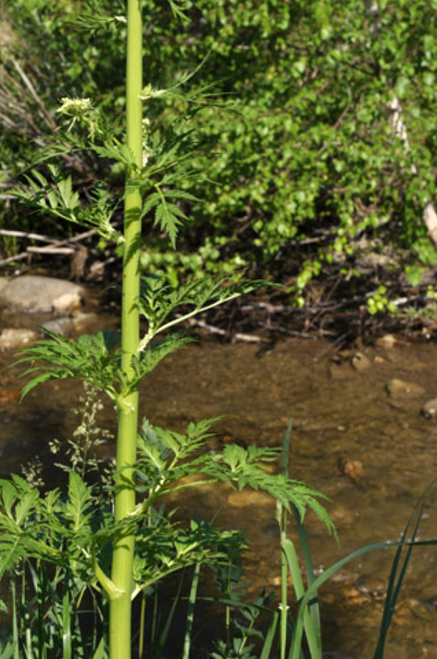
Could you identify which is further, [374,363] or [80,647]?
[374,363]

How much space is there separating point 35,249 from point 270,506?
3625 millimetres

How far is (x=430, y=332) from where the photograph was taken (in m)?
7.31

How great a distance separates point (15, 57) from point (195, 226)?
1965mm

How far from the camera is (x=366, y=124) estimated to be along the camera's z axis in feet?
21.6

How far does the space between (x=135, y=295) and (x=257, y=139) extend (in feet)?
16.2

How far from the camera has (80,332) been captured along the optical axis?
756 centimetres

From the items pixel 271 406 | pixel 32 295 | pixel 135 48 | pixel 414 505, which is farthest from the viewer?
pixel 32 295

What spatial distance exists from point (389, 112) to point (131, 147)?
5.21 metres

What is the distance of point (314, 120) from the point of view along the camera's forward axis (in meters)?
6.76

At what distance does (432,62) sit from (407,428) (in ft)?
6.53

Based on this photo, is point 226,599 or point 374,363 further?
point 374,363

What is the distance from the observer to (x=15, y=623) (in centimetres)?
231

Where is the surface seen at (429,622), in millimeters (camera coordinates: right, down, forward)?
(829, 1153, 4603)

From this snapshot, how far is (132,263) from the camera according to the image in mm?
1846

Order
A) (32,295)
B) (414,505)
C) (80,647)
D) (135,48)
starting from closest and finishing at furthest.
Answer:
(135,48)
(80,647)
(414,505)
(32,295)

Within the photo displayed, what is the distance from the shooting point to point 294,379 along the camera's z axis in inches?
272

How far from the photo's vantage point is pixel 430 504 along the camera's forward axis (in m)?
5.46

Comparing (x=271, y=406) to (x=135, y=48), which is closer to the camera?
(x=135, y=48)

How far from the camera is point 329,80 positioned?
6.85 metres

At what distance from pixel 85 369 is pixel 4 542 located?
308 millimetres

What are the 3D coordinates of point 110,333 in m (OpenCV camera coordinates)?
(-0.19, 0.01, 2.03)

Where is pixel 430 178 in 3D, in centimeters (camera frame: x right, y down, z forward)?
(117, -83, 645)
